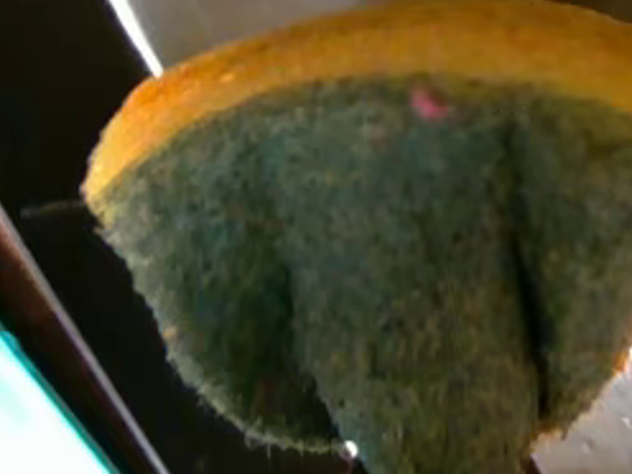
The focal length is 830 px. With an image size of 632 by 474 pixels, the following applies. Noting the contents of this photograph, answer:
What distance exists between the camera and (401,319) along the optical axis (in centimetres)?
7.6

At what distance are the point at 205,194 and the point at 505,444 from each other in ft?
0.12

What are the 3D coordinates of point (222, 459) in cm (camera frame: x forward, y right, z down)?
(14.3, -1.4, 3.6)

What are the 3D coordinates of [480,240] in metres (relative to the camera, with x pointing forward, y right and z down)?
(0.076, 0.015, 0.000)

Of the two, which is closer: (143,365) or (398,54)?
(398,54)

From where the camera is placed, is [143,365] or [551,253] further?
[143,365]

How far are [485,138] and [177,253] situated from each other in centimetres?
3.1

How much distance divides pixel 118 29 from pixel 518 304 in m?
0.09

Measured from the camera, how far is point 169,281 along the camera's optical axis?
8.3 centimetres

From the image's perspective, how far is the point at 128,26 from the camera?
0.14 m

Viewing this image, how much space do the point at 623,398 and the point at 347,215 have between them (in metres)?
0.10

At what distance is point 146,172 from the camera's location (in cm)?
8.1

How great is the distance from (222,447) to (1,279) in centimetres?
6.4

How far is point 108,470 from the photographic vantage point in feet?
0.63

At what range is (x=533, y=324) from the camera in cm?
8.0

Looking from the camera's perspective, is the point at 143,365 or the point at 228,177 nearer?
the point at 228,177

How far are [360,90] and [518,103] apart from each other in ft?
0.05

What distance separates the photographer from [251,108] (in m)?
0.08

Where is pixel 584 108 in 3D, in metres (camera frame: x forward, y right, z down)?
(0.074, 0.025, -0.012)

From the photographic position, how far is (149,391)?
0.13 m

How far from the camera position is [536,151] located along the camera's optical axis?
7.5 cm
